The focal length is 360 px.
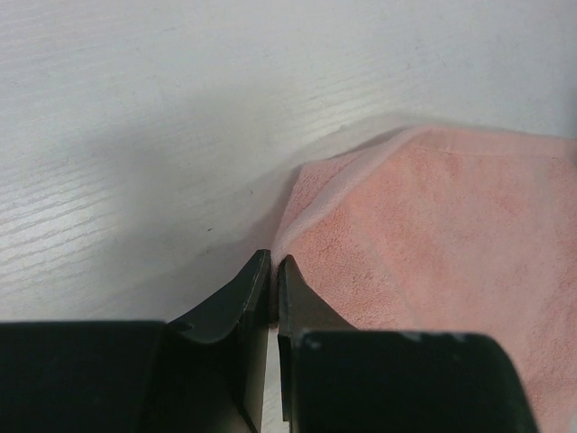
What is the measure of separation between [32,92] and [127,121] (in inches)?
1.37

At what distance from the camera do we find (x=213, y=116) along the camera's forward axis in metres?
0.163

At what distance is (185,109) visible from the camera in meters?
0.158

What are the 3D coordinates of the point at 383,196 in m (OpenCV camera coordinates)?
(0.057, -0.014, 0.210)

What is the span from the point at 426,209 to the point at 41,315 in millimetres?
210

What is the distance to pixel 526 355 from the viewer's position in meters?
0.267

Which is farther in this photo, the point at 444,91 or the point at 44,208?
the point at 444,91

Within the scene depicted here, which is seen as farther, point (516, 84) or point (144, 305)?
point (516, 84)

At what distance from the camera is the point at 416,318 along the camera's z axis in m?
0.225

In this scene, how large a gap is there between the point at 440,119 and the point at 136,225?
0.600ft

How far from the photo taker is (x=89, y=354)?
3.2 centimetres

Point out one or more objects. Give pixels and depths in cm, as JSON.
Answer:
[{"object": "pink towel", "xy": [433, 234], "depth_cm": 22.8}]

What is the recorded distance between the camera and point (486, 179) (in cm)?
24.4

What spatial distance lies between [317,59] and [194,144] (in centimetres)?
7.8

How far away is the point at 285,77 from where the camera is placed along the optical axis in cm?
17.5

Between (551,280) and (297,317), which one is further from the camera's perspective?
(551,280)

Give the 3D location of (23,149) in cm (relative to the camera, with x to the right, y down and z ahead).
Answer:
(-10.2, -2.8, 13.5)

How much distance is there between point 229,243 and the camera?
0.557 feet
